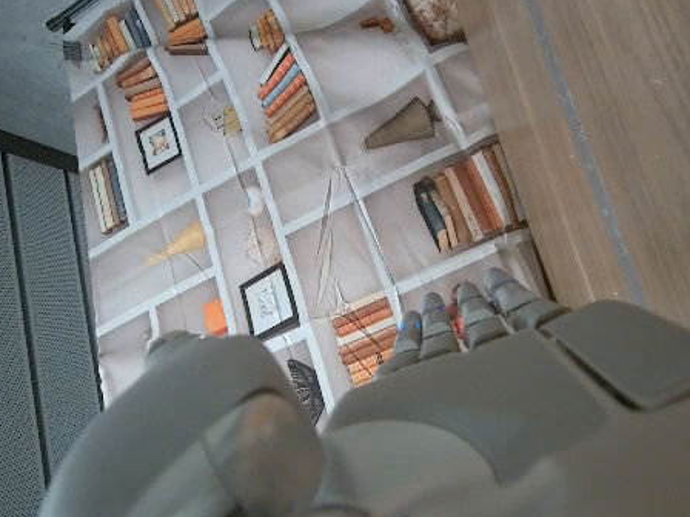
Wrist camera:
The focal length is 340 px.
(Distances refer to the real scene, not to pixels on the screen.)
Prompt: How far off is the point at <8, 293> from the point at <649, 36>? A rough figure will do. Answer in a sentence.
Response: The point at <649, 36> and the point at <8, 293> sit about 1693 millimeters from each other.

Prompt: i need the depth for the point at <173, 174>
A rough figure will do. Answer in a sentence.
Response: In camera coordinates, the point at <173, 174> has a depth of 761 millimeters.

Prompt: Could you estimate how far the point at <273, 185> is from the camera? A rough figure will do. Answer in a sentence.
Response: Seen from the camera, the point at <273, 185> lies at a depth of 666 millimeters.

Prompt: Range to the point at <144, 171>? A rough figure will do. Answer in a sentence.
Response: The z-distance from the camera to the point at <144, 171> is 793 millimeters.

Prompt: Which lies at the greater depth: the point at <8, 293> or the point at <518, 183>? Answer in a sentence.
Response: Of the point at <8, 293> and the point at <518, 183>, the more remote from the camera is the point at <8, 293>.

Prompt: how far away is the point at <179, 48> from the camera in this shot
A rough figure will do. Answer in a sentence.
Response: The distance from the camera to the point at <179, 48> is 798 millimeters.

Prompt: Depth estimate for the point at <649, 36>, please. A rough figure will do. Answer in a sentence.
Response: The camera sees the point at <649, 36> at a depth of 165 millimeters.

